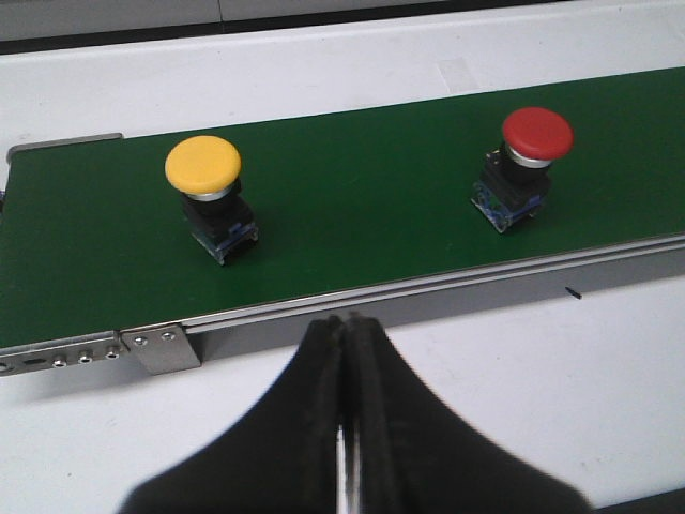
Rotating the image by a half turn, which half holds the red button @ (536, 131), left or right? Left
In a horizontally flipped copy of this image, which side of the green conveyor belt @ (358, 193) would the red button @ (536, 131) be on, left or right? Left
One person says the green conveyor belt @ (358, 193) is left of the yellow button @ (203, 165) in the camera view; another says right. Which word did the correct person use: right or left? Right
